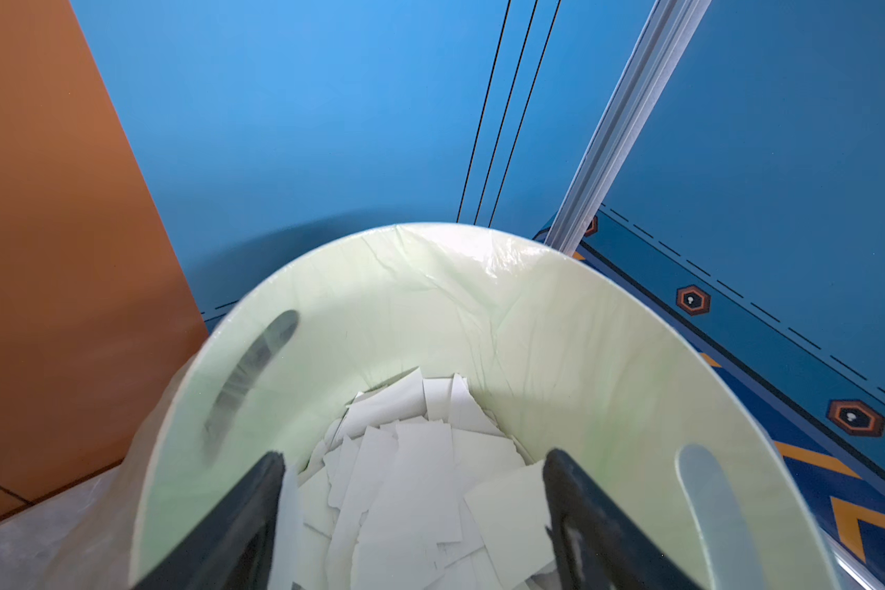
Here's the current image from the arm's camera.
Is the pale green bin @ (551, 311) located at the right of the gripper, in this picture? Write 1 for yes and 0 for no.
1
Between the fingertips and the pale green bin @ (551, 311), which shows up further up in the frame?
the pale green bin @ (551, 311)
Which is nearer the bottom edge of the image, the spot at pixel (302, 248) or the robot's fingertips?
the robot's fingertips
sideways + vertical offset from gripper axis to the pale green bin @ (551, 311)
9.9 cm to the right; 5.4 cm down
